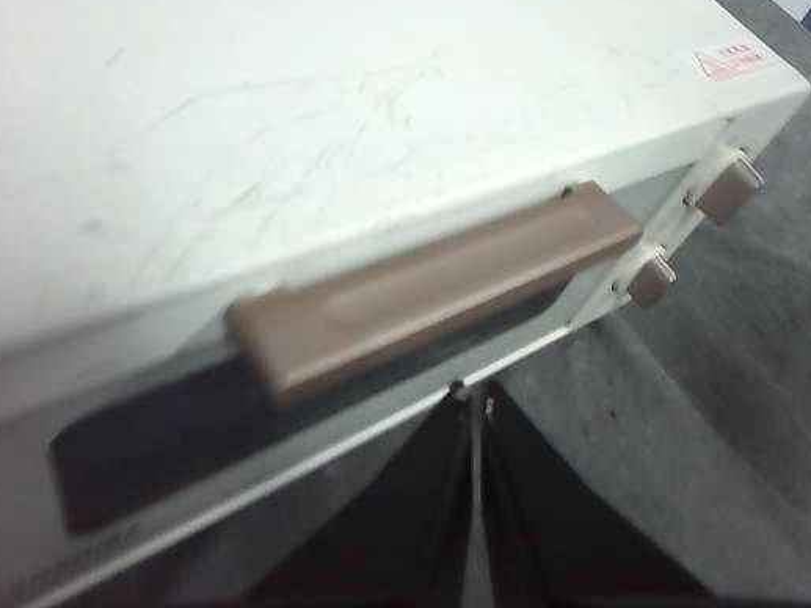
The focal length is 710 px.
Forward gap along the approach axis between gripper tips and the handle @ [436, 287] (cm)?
about 6.3 cm
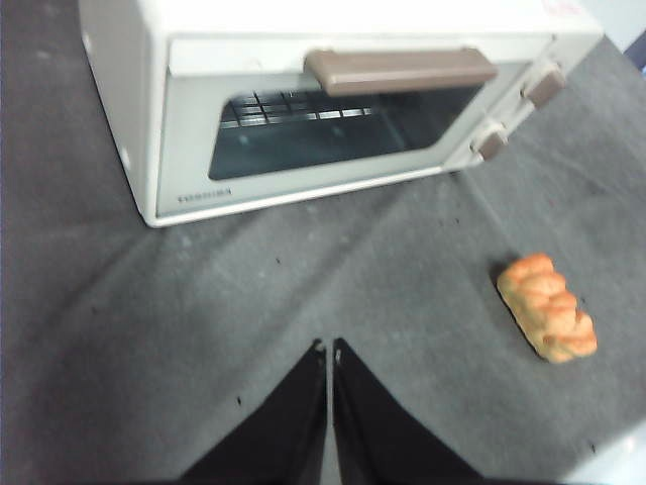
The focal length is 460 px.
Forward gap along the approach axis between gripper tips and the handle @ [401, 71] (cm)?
about 17.0 cm
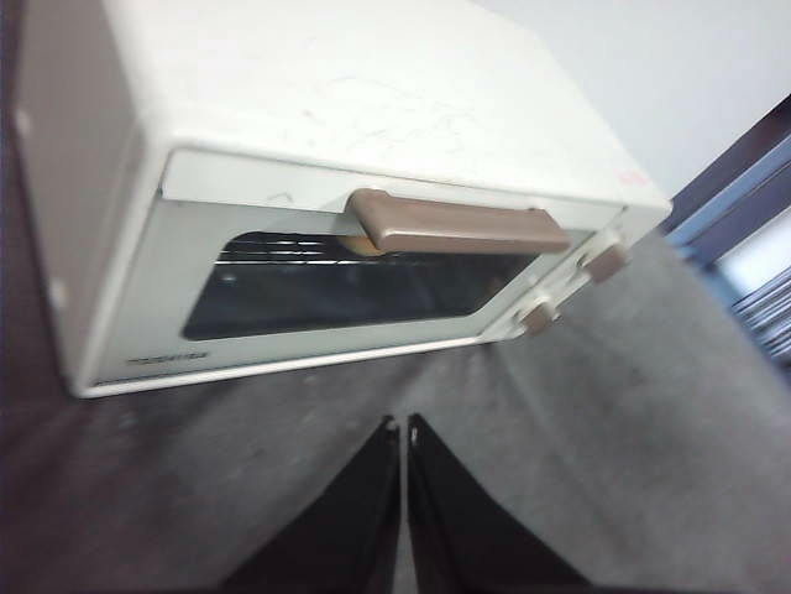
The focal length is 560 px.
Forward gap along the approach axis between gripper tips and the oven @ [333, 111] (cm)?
about 12.5 cm
